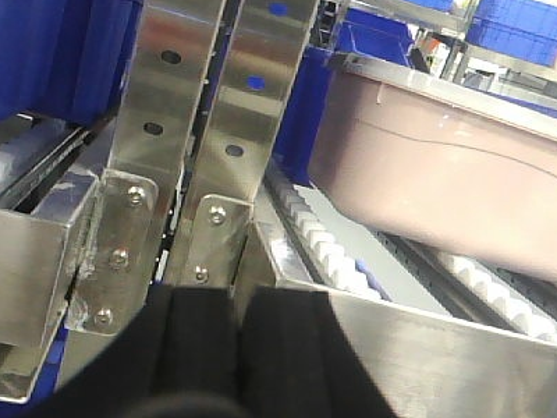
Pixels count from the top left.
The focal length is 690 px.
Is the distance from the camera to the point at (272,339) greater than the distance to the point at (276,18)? Nope.
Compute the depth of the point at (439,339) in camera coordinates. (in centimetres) 39.0
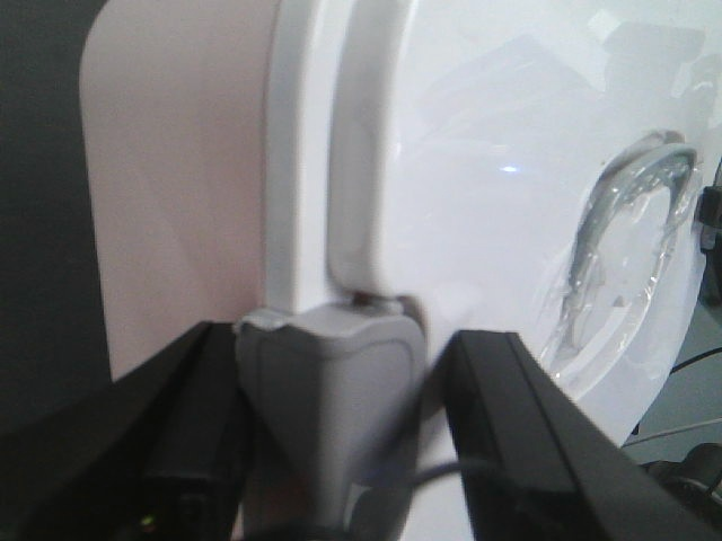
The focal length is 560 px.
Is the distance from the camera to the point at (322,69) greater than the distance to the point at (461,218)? Nope.
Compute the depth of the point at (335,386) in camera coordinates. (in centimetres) 8.4
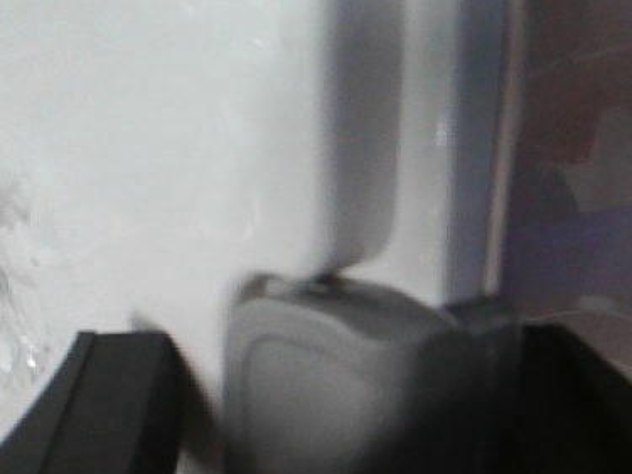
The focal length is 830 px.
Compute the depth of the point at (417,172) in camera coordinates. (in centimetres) 8.7
